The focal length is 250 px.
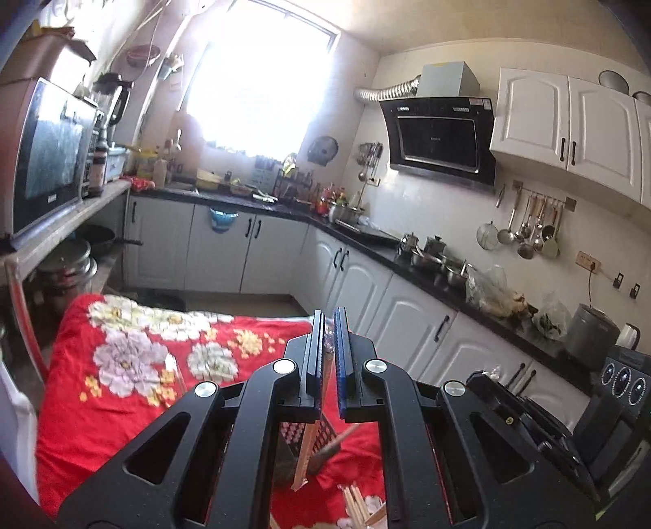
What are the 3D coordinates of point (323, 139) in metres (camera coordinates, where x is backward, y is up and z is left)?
(-2.134, 1.111, 0.010)

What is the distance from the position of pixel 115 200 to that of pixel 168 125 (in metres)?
0.79

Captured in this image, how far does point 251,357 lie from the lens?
0.51 m

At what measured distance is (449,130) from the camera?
125.7cm

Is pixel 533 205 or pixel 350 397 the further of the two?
pixel 533 205

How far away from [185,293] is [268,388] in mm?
1723

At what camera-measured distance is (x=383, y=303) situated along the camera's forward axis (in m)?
1.23

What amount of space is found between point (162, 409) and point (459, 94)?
1.85m

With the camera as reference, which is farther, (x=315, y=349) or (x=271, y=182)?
(x=271, y=182)

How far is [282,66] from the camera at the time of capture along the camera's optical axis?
1767mm

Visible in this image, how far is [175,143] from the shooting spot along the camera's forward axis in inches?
50.33

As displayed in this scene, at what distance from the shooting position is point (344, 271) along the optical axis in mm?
1490

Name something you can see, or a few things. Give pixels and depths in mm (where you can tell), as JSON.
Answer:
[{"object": "red floral cloth", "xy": [135, 366], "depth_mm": 341}, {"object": "microwave", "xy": [49, 155]}, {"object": "dark mesh utensil holder", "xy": [323, 447]}, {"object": "black counter", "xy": [407, 259]}]

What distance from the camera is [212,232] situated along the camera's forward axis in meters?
1.44

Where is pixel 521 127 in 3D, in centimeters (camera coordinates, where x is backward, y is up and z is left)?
(-83.3, 66.4, -98.8)

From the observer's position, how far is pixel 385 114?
1.63 meters

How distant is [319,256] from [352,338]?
1.60 metres

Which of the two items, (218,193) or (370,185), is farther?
(370,185)
